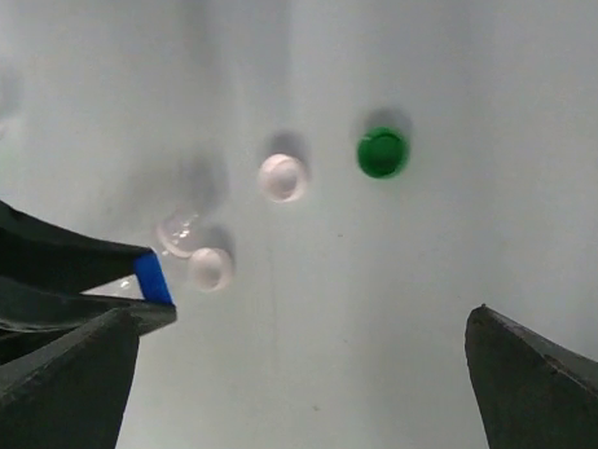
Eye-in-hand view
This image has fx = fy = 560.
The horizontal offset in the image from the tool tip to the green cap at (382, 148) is 4.9 cm to the right.
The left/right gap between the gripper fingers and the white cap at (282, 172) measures 1.1 cm to the left.
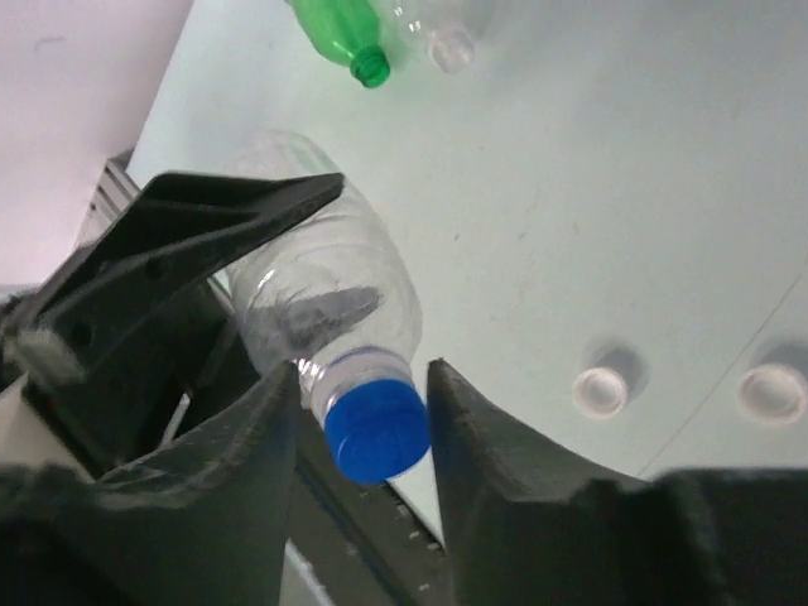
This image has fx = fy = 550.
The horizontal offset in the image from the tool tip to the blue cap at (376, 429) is 0.4 cm to the right.
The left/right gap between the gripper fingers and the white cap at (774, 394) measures 22.0 cm to the right.
